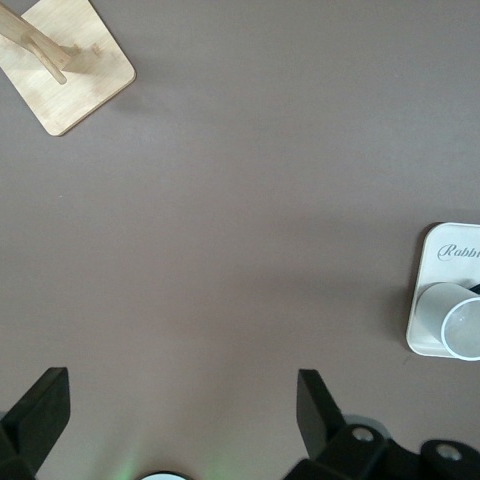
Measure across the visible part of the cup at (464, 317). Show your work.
Physical size ≈ 10.3 cm
Edges: (463, 287), (466, 359)
Apparent size = sqrt((466 - 463)^2 + (359 - 287)^2) = 72 px
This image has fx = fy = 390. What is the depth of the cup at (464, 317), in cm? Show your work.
Depth = focal length * physical size / apparent size = 390 * 10.3 / 72 = 55.8 cm
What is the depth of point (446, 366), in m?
0.645
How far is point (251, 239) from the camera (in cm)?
61.3
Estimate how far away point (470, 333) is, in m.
0.593
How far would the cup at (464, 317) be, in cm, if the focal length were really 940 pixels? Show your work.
Depth = focal length * physical size / apparent size = 940 * 10.3 / 72 = 134.5 cm
